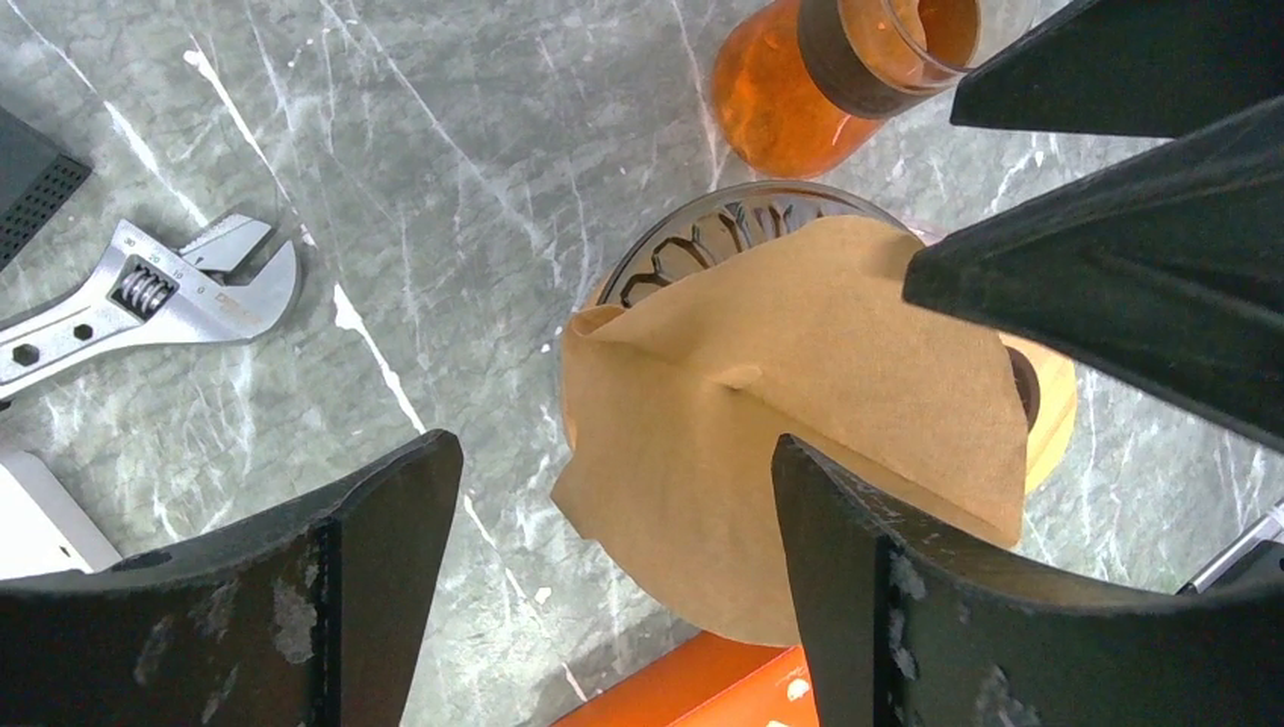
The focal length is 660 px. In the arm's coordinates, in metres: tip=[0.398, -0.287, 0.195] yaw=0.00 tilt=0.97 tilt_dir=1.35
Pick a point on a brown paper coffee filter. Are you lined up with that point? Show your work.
Brown paper coffee filter: pixel (777, 347)
Spot straight below the gripper: (515, 417)
Gap right in the picture: about 0.032 m
Gap up in the picture: about 0.022 m
Picture right, in the arm's axes = (cos(yaw), sin(yaw)) = (cos(0.00), sin(0.00)) = (1.000, 0.000)
Picture up, in the arm's axes = (-sin(yaw), cos(yaw)) = (0.000, 1.000)
Move = gap right * picture right + gap up * picture up = 0.032 * (1.000, 0.000) + 0.022 * (0.000, 1.000) = (0.032, 0.022) m
New position = tip + move = (0.398, -0.287) + (0.032, 0.022) = (0.430, -0.265) m
Distance to move = sqrt(0.032^2 + 0.022^2) = 0.039 m
Lined up (within 0.02 m)? 0.039 >= 0.02, so no
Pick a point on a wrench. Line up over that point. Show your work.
Wrench: pixel (153, 299)
Spot straight below the gripper: (515, 417)
Gap right in the picture: about -0.149 m
Gap up in the picture: about 0.048 m
Picture right, in the arm's axes = (cos(yaw), sin(yaw)) = (cos(0.00), sin(0.00)) = (1.000, 0.000)
Picture up, in the arm's axes = (-sin(yaw), cos(yaw)) = (0.000, 1.000)
Move = gap right * picture right + gap up * picture up = -0.149 * (1.000, 0.000) + 0.048 * (0.000, 1.000) = (-0.149, 0.048) m
New position = tip + move = (0.398, -0.287) + (-0.149, 0.048) = (0.249, -0.239) m
Distance to move = sqrt((-0.149)^2 + 0.048^2) = 0.157 m
Lined up before the move (within 0.02 m)? 0.157 >= 0.02, so no
